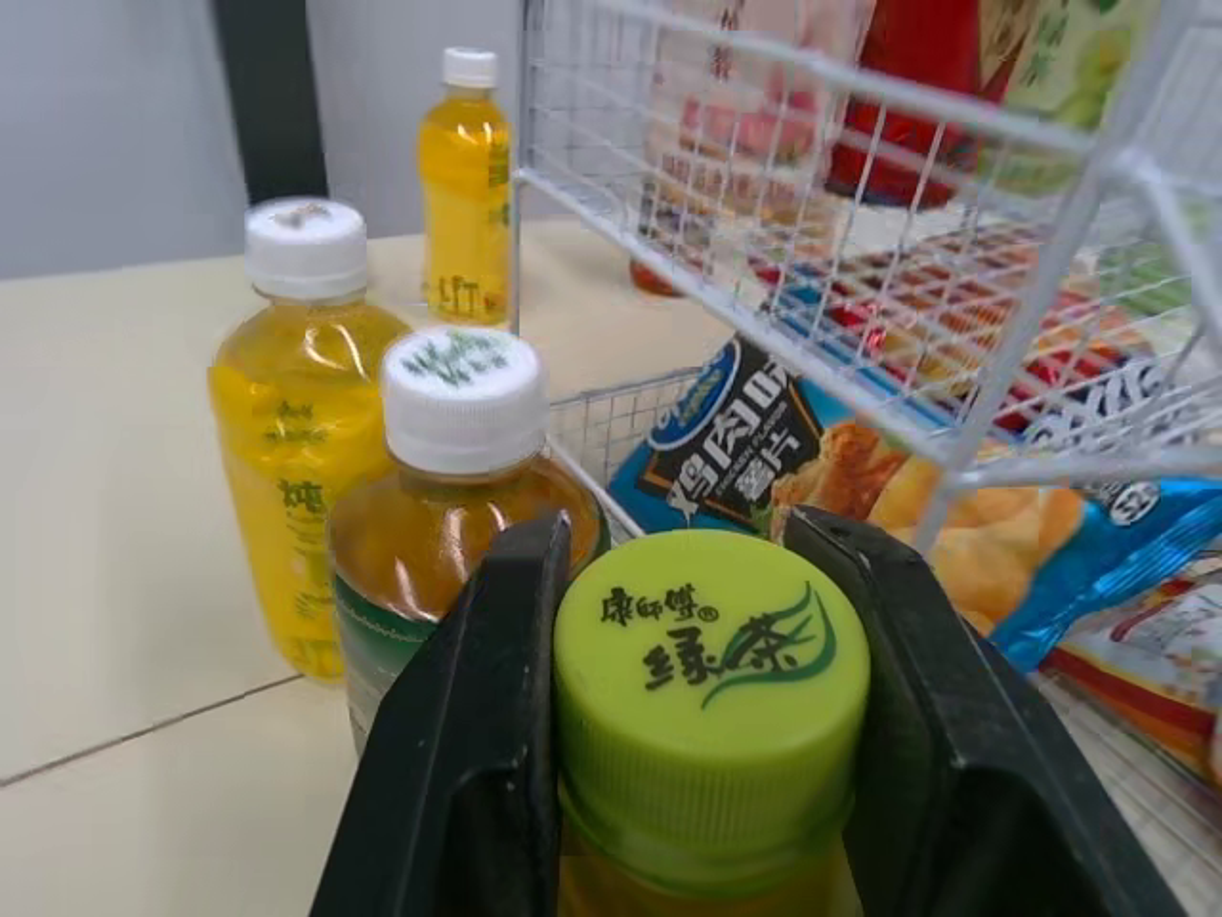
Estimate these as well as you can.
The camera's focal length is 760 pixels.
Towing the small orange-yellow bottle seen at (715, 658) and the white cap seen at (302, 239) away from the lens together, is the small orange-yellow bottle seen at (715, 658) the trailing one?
Yes.
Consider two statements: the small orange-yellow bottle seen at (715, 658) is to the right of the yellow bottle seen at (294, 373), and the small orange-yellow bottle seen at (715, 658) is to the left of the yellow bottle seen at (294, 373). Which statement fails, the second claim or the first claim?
The second claim.
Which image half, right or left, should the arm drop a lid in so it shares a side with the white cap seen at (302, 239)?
Left.
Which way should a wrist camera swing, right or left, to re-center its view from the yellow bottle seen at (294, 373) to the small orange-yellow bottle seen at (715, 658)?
Right.
